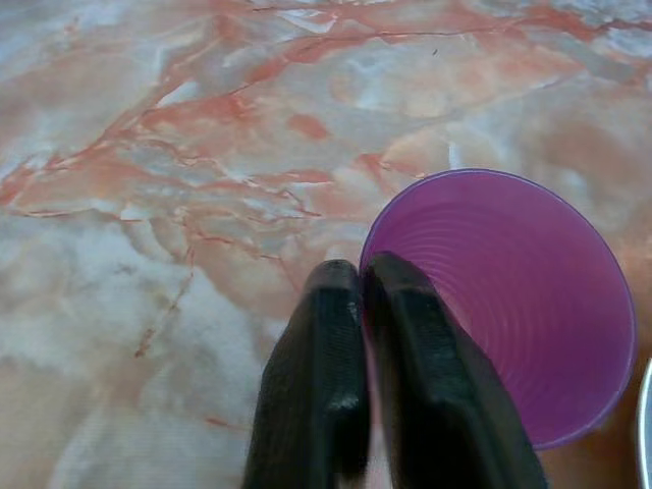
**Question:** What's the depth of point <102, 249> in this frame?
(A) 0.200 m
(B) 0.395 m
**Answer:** A

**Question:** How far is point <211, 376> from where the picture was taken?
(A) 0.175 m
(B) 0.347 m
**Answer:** A

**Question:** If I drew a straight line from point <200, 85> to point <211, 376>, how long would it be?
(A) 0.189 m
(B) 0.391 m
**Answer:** A

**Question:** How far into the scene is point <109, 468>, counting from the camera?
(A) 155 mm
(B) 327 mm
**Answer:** A

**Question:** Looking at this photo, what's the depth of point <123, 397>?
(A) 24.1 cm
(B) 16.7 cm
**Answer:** B

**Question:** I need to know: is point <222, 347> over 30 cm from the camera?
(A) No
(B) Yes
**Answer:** A

